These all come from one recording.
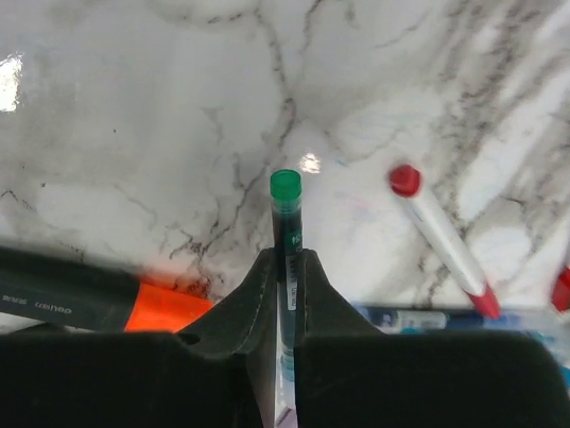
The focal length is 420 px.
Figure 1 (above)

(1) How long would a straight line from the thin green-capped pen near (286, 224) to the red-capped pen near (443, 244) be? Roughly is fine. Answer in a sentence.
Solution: Measured point to point, the thin green-capped pen near (286, 224) and the red-capped pen near (443, 244) are 3 inches apart.
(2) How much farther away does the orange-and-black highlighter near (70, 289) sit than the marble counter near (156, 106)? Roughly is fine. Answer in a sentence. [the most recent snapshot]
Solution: Seen from the camera, the orange-and-black highlighter near (70, 289) lies further off than the marble counter near (156, 106) by about 1 inch.
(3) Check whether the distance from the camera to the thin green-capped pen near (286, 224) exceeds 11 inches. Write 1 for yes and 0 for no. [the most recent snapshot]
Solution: 0
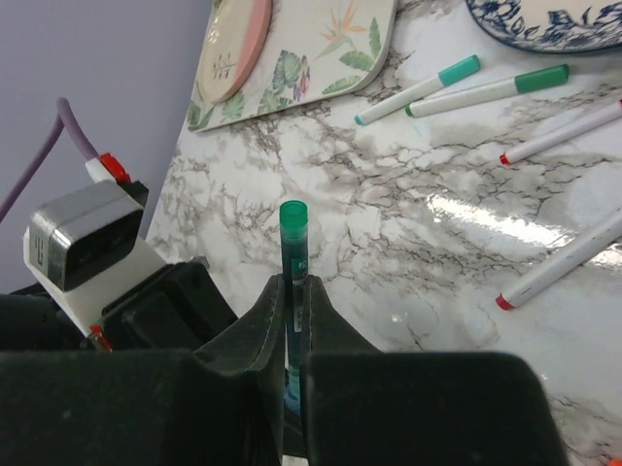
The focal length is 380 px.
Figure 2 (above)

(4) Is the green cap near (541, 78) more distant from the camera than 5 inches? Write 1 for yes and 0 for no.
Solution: 1
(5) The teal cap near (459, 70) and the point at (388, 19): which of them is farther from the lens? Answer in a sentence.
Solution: Of the teal cap near (459, 70) and the point at (388, 19), the camera is farther from the point at (388, 19).
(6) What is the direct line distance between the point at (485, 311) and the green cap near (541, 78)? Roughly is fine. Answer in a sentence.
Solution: The distance separating the point at (485, 311) and the green cap near (541, 78) is roughly 6 inches.
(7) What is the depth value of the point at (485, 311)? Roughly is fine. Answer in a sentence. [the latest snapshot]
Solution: Measured from the camera, the point at (485, 311) is 10 inches away.
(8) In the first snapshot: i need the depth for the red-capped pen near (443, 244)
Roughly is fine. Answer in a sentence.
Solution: Along the camera's viewing axis, the red-capped pen near (443, 244) is 7 inches out.
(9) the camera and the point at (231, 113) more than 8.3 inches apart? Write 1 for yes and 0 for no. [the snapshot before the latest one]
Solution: 0
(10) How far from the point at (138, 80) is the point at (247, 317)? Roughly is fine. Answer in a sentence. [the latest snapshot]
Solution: The direct distance between the point at (247, 317) and the point at (138, 80) works out to 29 inches.
